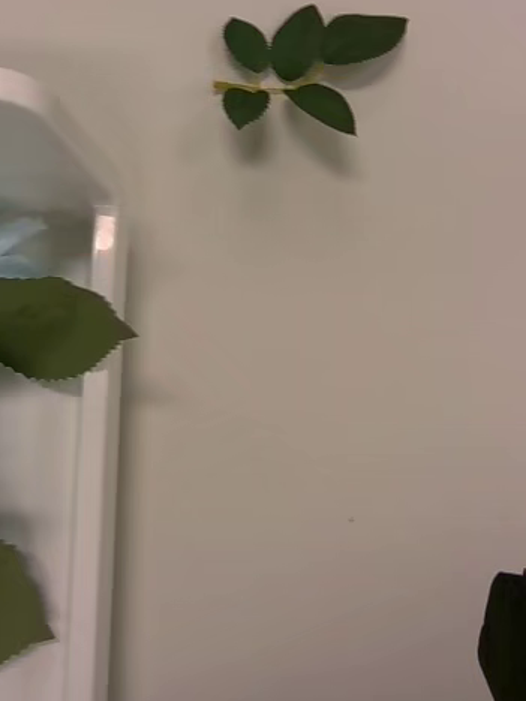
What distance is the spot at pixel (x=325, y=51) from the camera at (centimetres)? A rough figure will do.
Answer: 37 cm
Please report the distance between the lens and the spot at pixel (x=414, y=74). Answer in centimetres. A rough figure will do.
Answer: 38 cm
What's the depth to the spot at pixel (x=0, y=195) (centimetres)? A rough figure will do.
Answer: 28 cm
